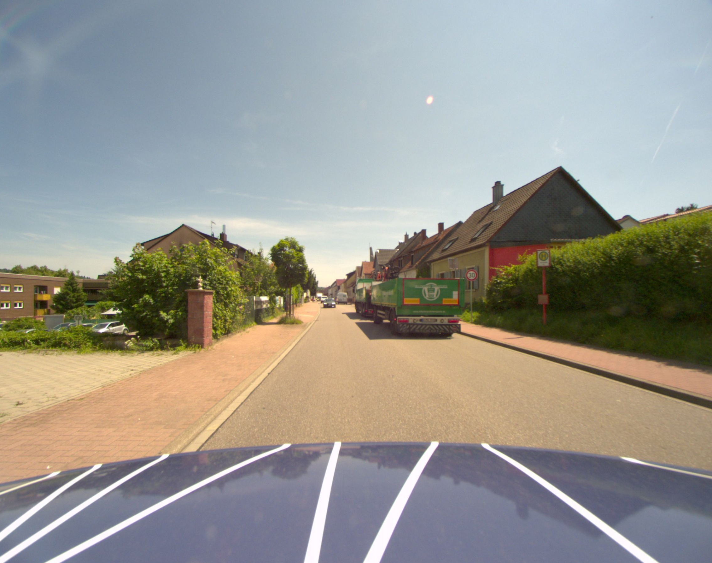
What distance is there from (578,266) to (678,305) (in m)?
3.01

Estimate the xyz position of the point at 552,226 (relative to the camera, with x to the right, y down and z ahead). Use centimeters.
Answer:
(1232, -341, 1931)

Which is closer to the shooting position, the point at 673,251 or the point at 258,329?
the point at 673,251

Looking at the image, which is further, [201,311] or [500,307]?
[500,307]

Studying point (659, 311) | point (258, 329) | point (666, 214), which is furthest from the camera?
point (666, 214)

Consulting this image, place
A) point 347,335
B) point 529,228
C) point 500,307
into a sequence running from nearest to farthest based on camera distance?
point 347,335
point 500,307
point 529,228

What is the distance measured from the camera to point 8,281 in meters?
43.9

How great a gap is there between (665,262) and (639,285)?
2.92 ft

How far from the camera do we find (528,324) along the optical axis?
11286 millimetres

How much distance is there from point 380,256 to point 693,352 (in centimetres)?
4239

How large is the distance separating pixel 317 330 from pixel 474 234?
585 inches

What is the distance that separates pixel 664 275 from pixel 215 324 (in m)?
12.5

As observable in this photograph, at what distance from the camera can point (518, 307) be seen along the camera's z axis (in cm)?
1356

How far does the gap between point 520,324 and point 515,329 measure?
0.26 metres

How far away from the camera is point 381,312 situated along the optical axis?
1468cm

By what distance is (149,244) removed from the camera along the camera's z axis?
33.9 meters

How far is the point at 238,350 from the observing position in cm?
877

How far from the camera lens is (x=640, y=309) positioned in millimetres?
7999

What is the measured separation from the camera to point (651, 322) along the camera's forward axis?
787 centimetres

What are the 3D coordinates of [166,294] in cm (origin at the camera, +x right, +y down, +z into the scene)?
(-570, 41, 822)

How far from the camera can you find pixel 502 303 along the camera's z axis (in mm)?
13214

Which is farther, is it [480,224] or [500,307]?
[480,224]

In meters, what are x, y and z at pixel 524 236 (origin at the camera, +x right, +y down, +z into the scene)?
(10.46, -2.78, 19.04)
